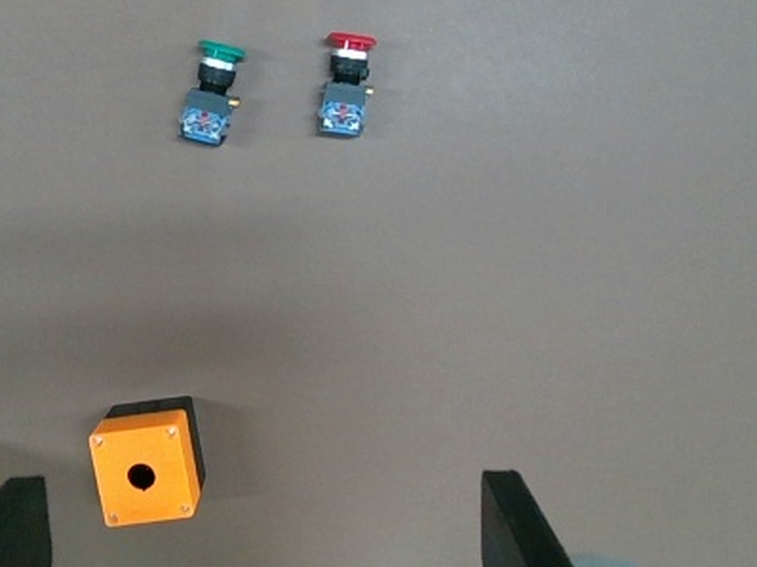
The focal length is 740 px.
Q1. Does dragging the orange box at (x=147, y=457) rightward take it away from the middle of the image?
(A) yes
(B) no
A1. (B) no

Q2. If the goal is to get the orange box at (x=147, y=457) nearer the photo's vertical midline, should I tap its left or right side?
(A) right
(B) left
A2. (B) left

